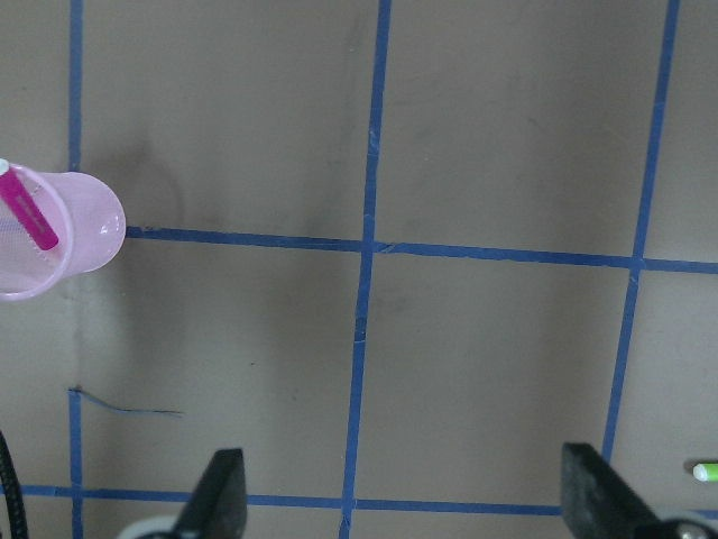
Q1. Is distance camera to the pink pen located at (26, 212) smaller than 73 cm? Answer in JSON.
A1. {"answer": true}

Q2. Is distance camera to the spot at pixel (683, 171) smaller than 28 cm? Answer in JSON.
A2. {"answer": false}

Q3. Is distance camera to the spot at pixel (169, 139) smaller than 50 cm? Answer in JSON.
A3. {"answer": true}

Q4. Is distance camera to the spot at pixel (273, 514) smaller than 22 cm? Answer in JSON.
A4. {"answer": false}

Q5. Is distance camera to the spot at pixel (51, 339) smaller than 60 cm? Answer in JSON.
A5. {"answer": true}

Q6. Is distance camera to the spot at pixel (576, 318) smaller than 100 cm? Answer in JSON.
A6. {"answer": true}

